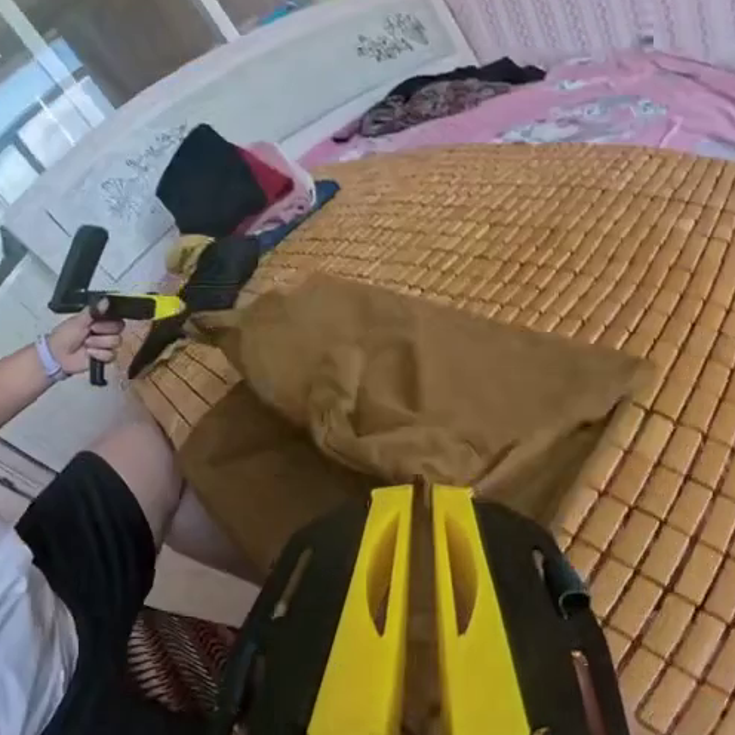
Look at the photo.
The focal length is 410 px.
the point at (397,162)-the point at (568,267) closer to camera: the point at (568,267)
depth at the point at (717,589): 0.183 meters
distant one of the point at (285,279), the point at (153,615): the point at (285,279)
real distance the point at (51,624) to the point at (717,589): 0.556 meters
